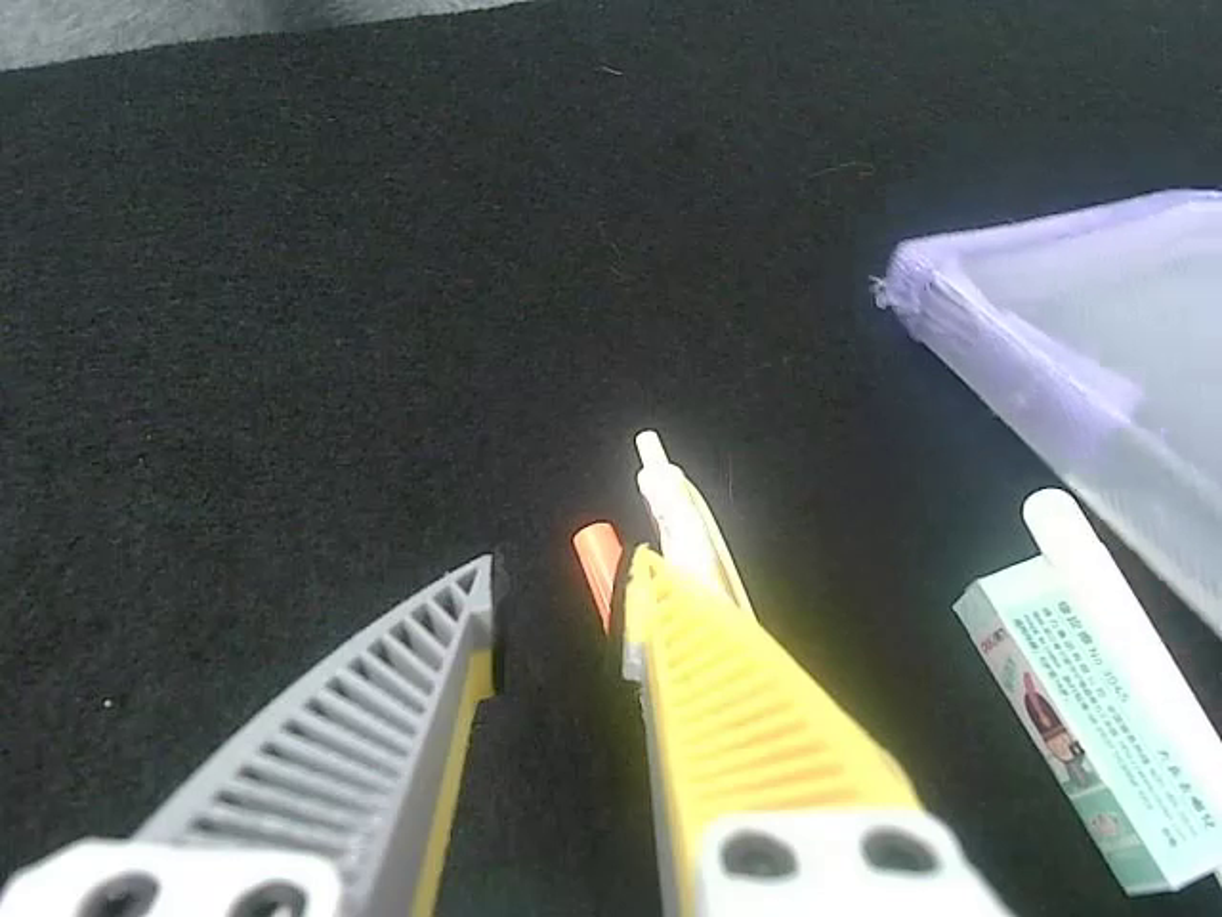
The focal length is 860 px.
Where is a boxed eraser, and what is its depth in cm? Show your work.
Position in the image: (1072, 719)
Edges: (1033, 739), (1170, 656)
Apparent span = √((1170 - 1033)² + (739 - 656)²) = 160 px
Real span ≈ 3.0 cm
Depth = focal length × real span / apparent span = 860 × 3.0 / 160 = 16.1 cm
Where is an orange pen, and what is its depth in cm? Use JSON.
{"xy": [596, 558], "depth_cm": 18.6}
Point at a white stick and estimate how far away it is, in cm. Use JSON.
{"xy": [1117, 614], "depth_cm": 17.1}
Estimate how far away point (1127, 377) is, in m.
0.214
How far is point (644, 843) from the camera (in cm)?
16.4
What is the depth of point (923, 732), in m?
0.174
